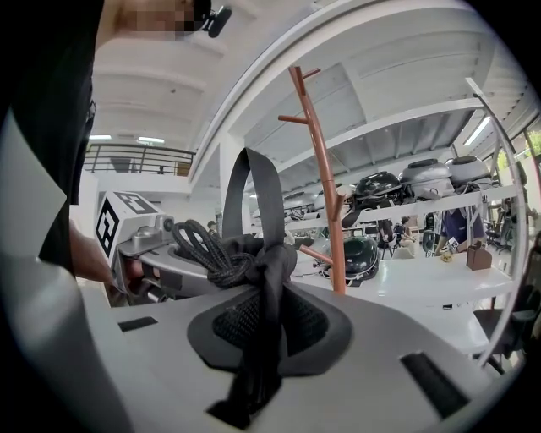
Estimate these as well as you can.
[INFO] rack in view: yep
